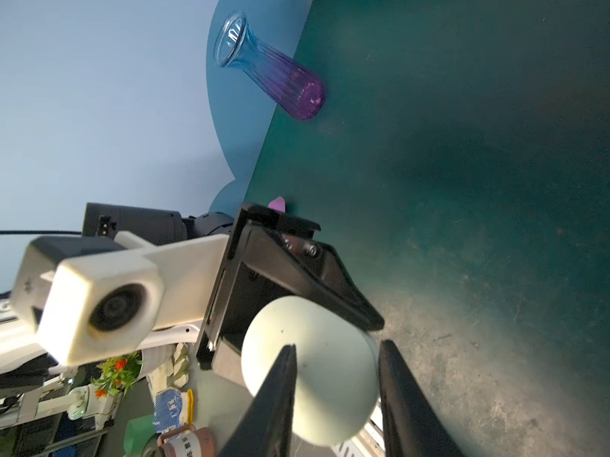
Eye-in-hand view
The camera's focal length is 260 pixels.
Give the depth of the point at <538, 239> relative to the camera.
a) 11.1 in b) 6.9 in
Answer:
a
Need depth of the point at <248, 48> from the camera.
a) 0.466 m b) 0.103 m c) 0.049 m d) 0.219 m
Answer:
a
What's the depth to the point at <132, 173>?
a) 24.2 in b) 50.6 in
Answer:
a
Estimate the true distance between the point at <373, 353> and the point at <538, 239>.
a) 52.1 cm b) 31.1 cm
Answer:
b
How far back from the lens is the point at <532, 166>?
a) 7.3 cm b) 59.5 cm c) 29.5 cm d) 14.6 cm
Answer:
c
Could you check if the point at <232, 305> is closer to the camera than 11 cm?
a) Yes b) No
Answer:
b
